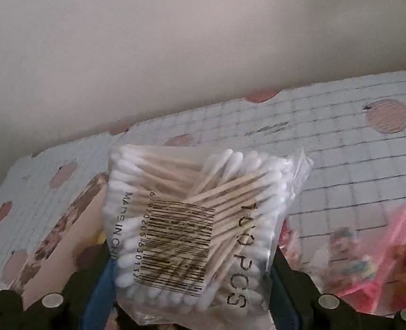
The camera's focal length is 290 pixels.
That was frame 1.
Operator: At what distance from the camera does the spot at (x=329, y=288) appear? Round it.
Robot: 21 cm
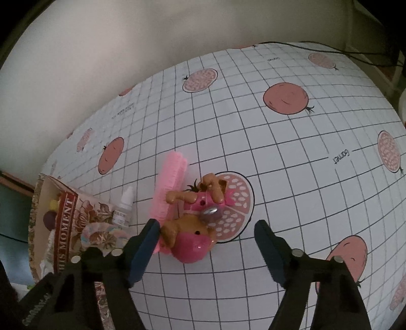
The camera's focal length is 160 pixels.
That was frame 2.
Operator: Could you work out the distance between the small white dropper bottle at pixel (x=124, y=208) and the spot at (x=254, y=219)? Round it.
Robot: 14 cm
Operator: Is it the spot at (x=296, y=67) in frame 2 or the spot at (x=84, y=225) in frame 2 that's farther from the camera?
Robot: the spot at (x=296, y=67) in frame 2
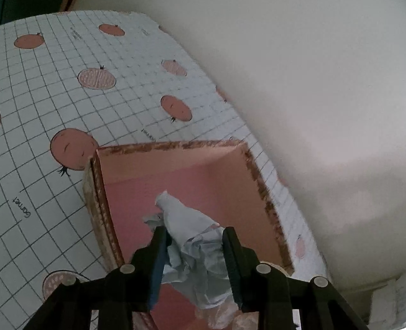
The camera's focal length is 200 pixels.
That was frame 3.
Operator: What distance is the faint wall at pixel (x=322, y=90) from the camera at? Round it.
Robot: 42 cm
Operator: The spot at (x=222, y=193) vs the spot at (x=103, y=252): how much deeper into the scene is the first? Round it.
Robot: 17 cm
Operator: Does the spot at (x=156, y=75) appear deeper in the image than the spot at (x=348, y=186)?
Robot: no
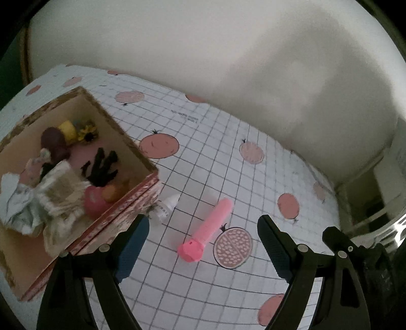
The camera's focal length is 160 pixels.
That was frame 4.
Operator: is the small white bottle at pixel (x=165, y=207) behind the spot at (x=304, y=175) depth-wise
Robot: no
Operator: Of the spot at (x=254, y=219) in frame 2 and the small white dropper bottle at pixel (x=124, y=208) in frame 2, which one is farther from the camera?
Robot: the small white dropper bottle at pixel (x=124, y=208) in frame 2
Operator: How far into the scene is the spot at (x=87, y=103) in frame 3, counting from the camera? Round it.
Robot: 25 cm
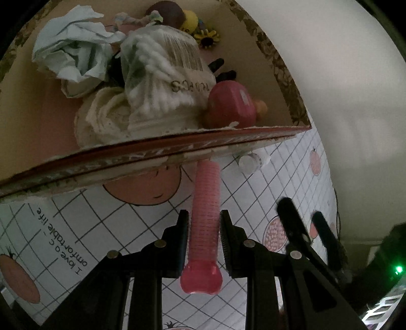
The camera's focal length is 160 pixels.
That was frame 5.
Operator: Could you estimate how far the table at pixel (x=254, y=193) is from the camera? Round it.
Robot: 18 cm
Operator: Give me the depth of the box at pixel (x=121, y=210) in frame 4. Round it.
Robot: 13 cm
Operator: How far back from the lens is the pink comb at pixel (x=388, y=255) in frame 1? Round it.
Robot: 20 cm
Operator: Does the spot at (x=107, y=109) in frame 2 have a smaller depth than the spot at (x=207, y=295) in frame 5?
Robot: no
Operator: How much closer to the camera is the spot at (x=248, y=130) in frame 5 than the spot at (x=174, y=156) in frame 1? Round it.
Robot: 4 cm
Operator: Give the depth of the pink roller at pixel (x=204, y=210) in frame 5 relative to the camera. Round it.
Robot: 11 cm
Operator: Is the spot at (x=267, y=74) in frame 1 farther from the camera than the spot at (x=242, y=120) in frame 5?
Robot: yes
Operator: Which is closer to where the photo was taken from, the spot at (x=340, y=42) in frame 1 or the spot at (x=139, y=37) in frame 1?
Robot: the spot at (x=340, y=42) in frame 1
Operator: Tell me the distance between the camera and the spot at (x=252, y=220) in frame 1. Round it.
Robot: 10 cm
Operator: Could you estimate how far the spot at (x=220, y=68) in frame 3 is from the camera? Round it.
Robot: 54 cm
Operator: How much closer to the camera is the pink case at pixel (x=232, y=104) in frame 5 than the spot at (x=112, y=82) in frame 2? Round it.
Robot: 23 cm
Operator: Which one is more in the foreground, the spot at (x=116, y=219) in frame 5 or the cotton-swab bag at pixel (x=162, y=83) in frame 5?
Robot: the cotton-swab bag at pixel (x=162, y=83) in frame 5
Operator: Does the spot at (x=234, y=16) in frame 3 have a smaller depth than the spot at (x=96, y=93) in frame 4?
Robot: no
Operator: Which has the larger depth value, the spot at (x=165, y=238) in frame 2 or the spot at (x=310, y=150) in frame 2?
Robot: the spot at (x=310, y=150) in frame 2
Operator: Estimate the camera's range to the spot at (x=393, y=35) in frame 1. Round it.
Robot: 38 cm
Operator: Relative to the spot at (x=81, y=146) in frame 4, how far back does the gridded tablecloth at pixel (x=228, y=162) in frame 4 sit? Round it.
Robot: 9 cm
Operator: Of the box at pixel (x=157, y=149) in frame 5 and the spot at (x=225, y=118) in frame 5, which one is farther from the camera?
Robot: the spot at (x=225, y=118) in frame 5
